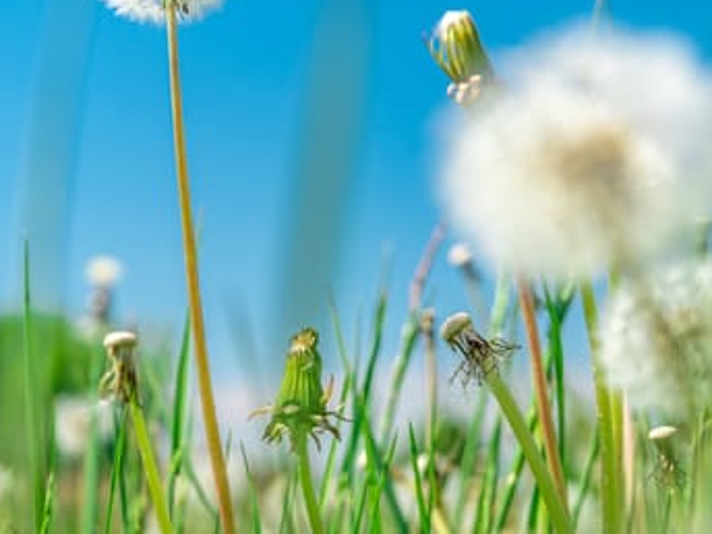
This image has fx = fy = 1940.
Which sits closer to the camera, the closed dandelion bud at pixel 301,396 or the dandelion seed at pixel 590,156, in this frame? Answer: The dandelion seed is in front.
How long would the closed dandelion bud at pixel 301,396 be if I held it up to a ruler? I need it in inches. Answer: It measures roughly 1.0 in.
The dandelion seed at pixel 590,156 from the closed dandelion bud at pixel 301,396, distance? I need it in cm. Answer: approx 12.9 cm
